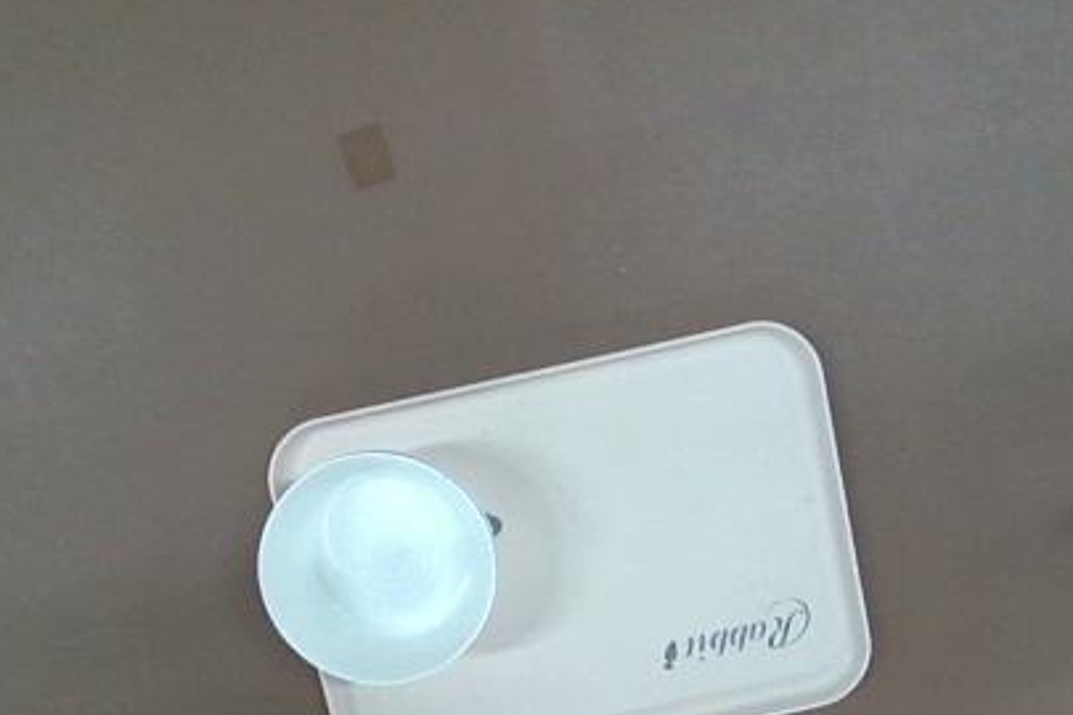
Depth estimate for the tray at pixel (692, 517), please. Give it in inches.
Roughly 22.4 inches.

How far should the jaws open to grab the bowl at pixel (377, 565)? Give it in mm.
Somewhere near 120 millimetres.

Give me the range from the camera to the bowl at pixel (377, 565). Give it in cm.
It's roughly 55.6 centimetres from the lens.

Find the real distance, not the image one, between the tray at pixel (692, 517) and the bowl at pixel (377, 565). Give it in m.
0.174 metres

